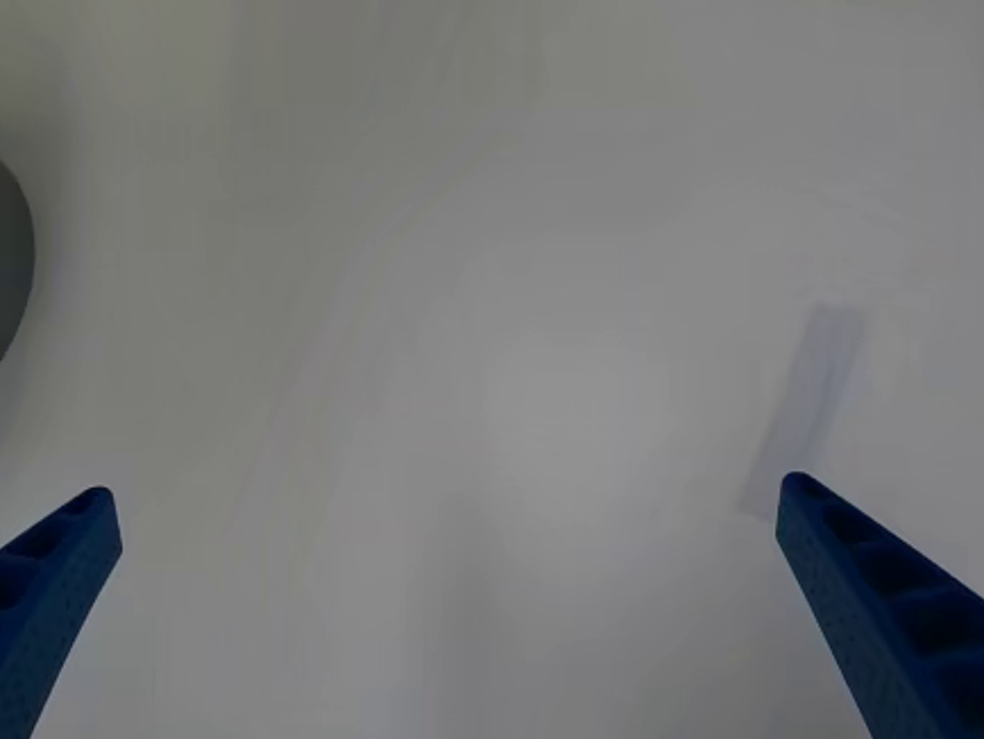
The length of the strip at (819, 377) is what?
Options: 41 millimeters | 84 millimeters
84 millimeters
